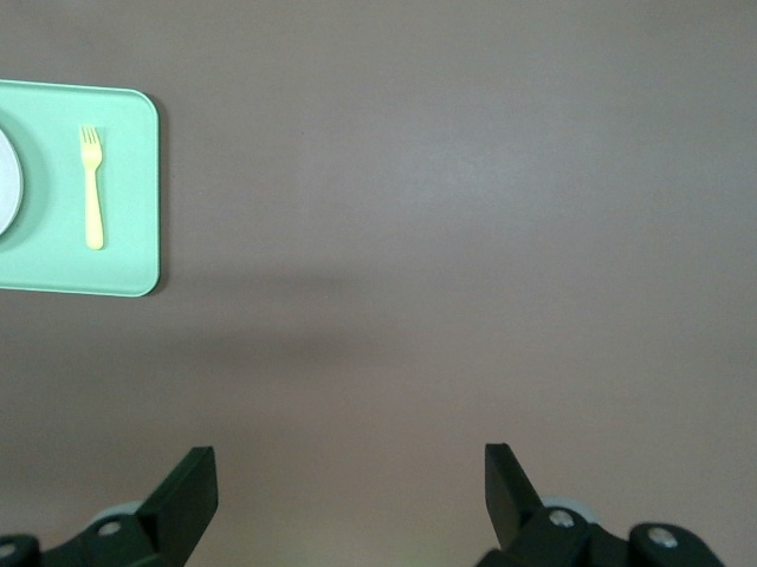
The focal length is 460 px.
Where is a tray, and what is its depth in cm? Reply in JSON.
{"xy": [45, 256], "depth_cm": 61.1}
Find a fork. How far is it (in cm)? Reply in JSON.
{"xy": [88, 135], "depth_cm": 58.5}
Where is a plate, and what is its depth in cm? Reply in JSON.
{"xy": [12, 186], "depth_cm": 59.3}
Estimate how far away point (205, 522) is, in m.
0.14
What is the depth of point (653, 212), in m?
0.59
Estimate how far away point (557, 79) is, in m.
0.57
